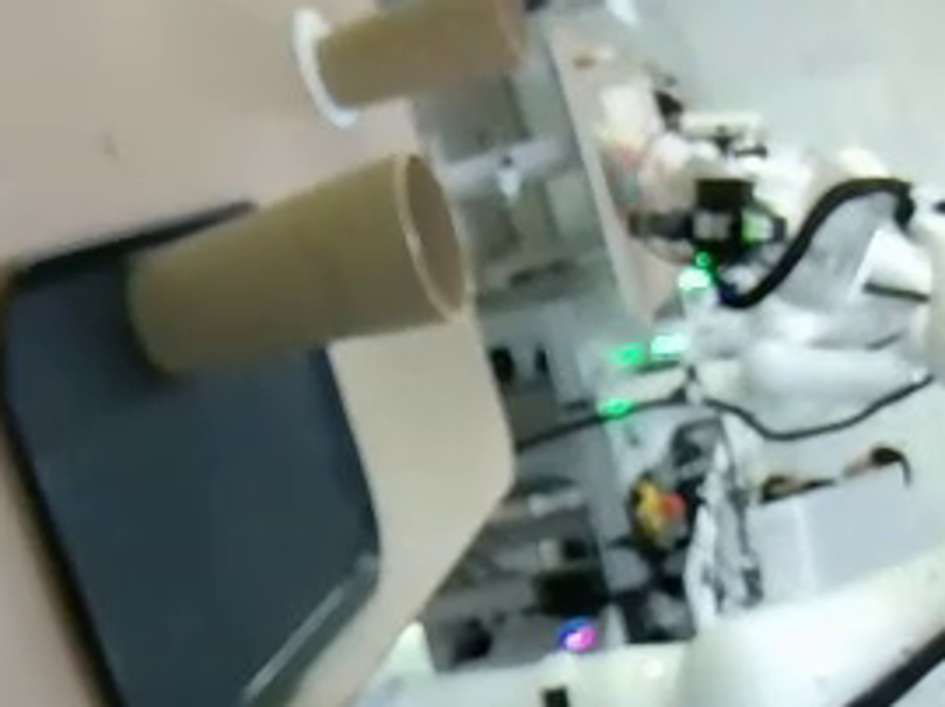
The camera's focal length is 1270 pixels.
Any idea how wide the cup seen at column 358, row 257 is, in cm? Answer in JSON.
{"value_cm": 7.2}
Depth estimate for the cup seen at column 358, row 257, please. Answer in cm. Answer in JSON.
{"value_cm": 56.6}
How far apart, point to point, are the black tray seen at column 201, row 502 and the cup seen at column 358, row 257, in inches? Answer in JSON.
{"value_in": 6.4}
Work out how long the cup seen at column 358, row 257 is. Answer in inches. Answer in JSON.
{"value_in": 6.6}
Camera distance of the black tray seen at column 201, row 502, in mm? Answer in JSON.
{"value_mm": 657}
